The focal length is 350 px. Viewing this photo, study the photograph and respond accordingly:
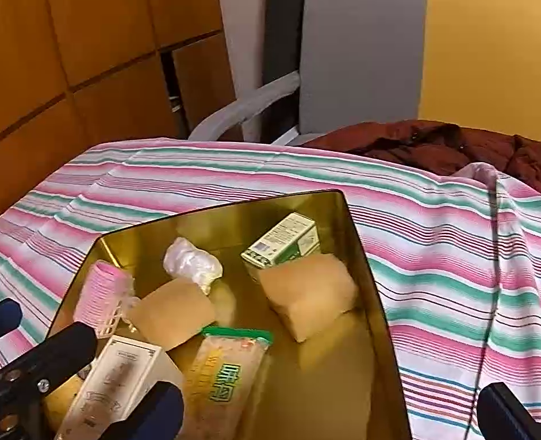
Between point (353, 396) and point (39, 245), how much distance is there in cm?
53.6

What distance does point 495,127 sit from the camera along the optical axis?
2.516 feet

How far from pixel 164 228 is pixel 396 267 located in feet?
0.789

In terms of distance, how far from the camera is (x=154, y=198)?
0.522 meters

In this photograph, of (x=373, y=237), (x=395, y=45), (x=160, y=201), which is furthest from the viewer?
(x=395, y=45)

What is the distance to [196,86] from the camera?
1.332 m

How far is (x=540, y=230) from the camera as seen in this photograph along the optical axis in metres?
0.319

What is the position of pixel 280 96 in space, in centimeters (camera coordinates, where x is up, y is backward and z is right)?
(36.1, -99.4, 2.0)

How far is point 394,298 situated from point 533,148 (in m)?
0.641

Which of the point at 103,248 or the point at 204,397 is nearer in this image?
the point at 204,397

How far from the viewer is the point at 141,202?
1.706 feet

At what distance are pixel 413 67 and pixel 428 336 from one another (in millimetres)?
826

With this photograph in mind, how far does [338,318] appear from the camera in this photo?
27.6 centimetres

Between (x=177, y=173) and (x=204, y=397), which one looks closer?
(x=204, y=397)

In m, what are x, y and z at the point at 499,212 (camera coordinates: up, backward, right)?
(0.017, -0.331, 0.248)

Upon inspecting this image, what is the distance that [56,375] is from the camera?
0.108 metres

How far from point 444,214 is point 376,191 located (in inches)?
3.56

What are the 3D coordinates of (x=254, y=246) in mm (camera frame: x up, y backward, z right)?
(-24, -324, -15)

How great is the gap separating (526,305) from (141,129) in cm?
121.1

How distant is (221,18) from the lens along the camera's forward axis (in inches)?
53.77

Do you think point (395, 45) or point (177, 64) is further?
point (177, 64)

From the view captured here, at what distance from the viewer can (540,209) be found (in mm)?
339

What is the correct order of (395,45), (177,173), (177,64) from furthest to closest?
(177,64), (395,45), (177,173)
